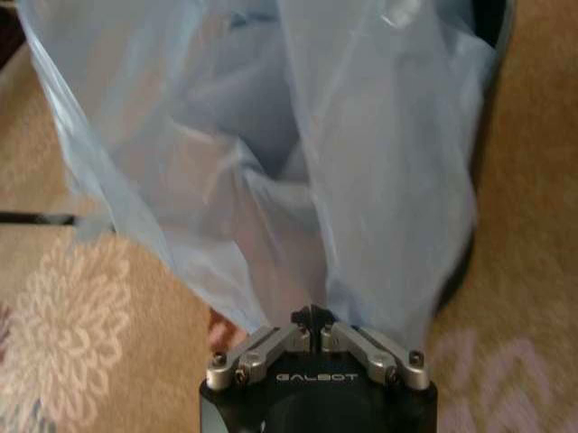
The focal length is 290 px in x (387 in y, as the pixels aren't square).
Question: When you look at this picture and think about how far things are from the camera, which would you say is nearer, the spot at pixel (526, 87) or the spot at pixel (33, 363)?
Answer: The spot at pixel (526, 87).

Question: Which is nearest the camera out of the spot at pixel (33, 316) and the spot at pixel (147, 269)?
Answer: The spot at pixel (147, 269).

Question: Work out how far the spot at pixel (191, 314) is from the camera's viewpoint.
Answer: About 49.8 cm.

Question: what depth is the spot at pixel (489, 328) at
Answer: About 33.2 cm.

Question: What's the depth of the spot at pixel (549, 97) in this frame?
Answer: About 38.7 cm.

Question: distance between the spot at pixel (147, 269) and the spot at pixel (33, 363)?
Answer: About 31.2 cm.

Question: how far is the spot at pixel (33, 316) from the spot at pixel (489, 328) in real life
Answer: About 89.8 cm.

